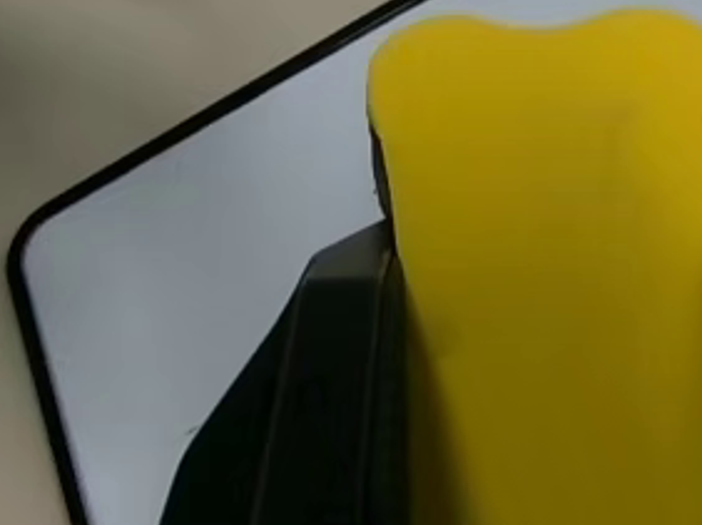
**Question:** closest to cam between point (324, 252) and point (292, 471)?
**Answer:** Point (292, 471)

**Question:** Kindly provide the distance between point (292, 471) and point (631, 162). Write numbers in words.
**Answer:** Four centimetres

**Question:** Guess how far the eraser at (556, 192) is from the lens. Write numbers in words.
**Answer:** Nine centimetres

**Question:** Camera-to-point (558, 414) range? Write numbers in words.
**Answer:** Nine centimetres

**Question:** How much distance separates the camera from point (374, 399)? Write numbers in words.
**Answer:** Seven centimetres

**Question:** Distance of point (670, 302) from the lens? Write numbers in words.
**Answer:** Nine centimetres

